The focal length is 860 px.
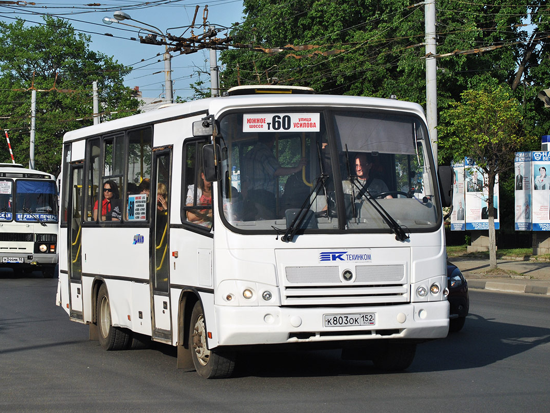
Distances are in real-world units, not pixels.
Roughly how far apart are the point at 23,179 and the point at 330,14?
60.2ft

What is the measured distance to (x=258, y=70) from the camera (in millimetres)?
38869

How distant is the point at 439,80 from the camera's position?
32155mm

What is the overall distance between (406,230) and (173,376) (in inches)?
109

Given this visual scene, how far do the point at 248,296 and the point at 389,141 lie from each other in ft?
7.17

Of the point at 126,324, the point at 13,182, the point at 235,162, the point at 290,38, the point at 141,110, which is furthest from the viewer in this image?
the point at 141,110

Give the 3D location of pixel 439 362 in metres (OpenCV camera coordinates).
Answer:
(1.80, 1.71, 9.41)

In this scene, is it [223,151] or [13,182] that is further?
[13,182]

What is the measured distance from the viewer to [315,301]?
7.68 metres

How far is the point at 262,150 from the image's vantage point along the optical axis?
801 cm

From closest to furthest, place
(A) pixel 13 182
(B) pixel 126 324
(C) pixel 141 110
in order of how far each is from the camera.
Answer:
(B) pixel 126 324 → (A) pixel 13 182 → (C) pixel 141 110

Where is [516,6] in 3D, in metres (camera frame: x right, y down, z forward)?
(9.37, -7.74, 33.42)

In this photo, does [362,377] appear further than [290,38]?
No

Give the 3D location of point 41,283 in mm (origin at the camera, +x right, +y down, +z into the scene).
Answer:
(-6332, 2069, 23098)

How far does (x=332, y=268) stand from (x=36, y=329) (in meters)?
6.78

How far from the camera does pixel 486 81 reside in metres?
32.8

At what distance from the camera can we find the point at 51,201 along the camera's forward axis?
24.3 metres

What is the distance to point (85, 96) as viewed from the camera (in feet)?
181

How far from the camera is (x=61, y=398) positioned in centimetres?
763

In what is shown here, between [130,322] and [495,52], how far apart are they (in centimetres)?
2791

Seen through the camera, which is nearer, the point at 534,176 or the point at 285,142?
the point at 285,142

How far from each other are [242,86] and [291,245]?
285 cm

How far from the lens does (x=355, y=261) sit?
784 cm
